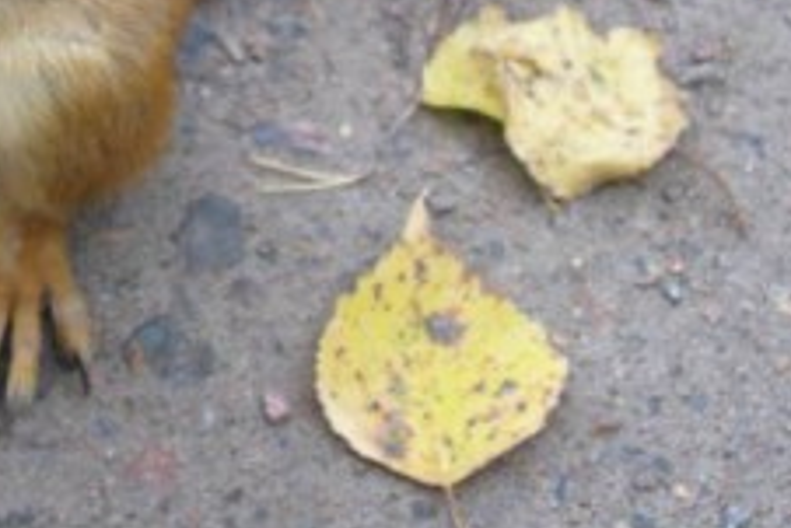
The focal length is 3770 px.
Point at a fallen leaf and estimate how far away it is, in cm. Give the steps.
Position in the image: (432, 365)
Opposite edges: (365, 274), (502, 452)
Span in the image = sqrt((502 - 365)^2 + (452 - 274)^2) = 225 px
True span ≈ 4.0 cm
Distance = focal length * true span / span in the image = 3770 * 4.0 / 225 = 67.0 cm
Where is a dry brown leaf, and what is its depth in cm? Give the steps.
Position in the image: (561, 96)
Opposite edges: (435, 50), (680, 134)
Span in the image = sqrt((680 - 435)^2 + (134 - 50)^2) = 259 px
True span ≈ 4.9 cm
Distance = focal length * true span / span in the image = 3770 * 4.9 / 259 = 71.3 cm
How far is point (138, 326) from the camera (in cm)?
69.8
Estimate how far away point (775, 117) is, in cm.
72.2
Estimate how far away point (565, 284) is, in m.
0.70
